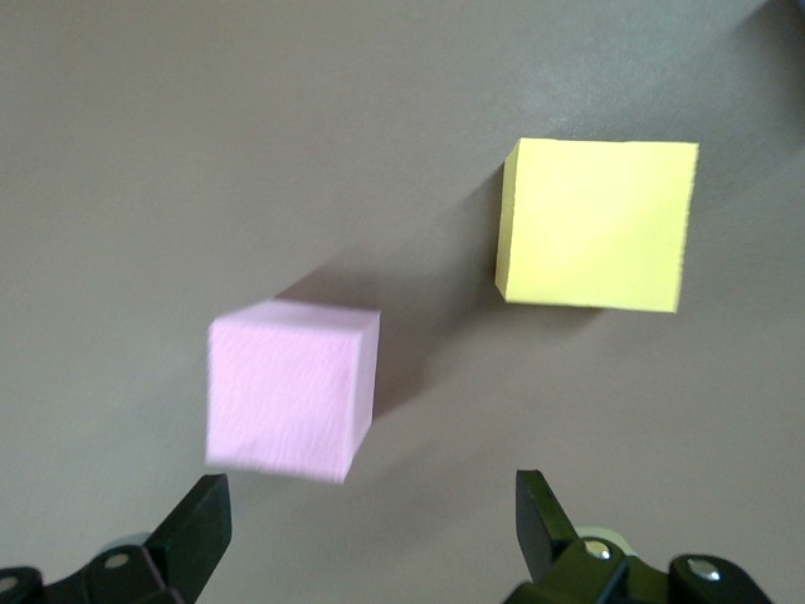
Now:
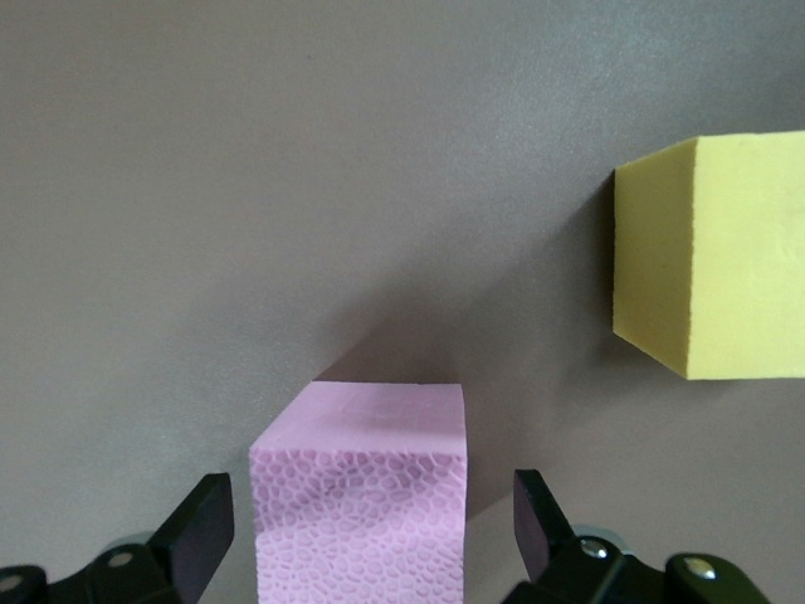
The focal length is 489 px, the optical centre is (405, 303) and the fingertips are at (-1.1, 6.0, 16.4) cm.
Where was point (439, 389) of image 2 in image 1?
[362, 312]
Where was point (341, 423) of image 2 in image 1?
[281, 318]
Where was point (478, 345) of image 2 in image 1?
[397, 282]
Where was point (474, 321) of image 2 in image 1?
[397, 262]
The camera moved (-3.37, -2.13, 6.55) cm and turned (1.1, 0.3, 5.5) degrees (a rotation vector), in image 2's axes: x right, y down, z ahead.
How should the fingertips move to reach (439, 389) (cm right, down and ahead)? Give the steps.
Same point in image 1: (362, 312)
Lens distortion: small
With the camera's turn undone = (362, 312) rotated by (-1.1, -0.3, -5.5) degrees = (361, 326)
Shift in x = 361 - 439 = -78 px
Pixels from centre = 361 - 405 = -44 px
Depth = (focal length * move right - pixels from centre * move ahead) / shift = (489 * (-3.37) - (-44) * 6.55) / (-78) = (-1647.93 - (-288.2)) / (-78) = -1359.73 / (-78) = 17.4 cm
Right of the camera = (x - centre x) * depth / focal length = (439 - 405) * 17.4 / 489 = 1.2 cm
Down from the camera = (y - centre y) * depth / focal length = (389 - 303) * 17.4 / 489 = 3.1 cm
From the fingertips = (right, down, depth) - fingertips = (1.2, 3.1, 17.4) - (-1.1, 6.0, 16.4) = (2.3, -2.9, 1.0) cm
If I closed now, would that point be between the fingertips? no
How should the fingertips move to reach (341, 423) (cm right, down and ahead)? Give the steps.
Same point in image 1: (281, 318)
Lens distortion: small
With the camera's turn undone = (281, 318) rotated by (-1.1, -0.3, -5.5) degrees = (281, 339)
Shift in y = 339 - 423 = -84 px
Pixels from centre = 339 - 303 = 36 px
Depth = (focal length * move down - pixels from centre * move ahead) / shift = (489 * (-2.13) - 36 * 6.55) / (-84) = (-1041.57 - 235.8) / (-84) = -1277.37 / (-84) = 15.2 cm
Right of the camera = (x - centre x) * depth / focal length = (341 - 405) * 15.2 / 489 = -2.0 cm
Down from the camera = (y - centre y) * depth / focal length = (423 - 303) * 15.2 / 489 = 3.7 cm
From the fingertips = (right, down, depth) - fingertips = (-2.0, 3.7, 15.2) - (-1.1, 6.0, 16.4) = (-0.9, -2.3, -1.2) cm
If I closed now, would that point be between the fingertips? no
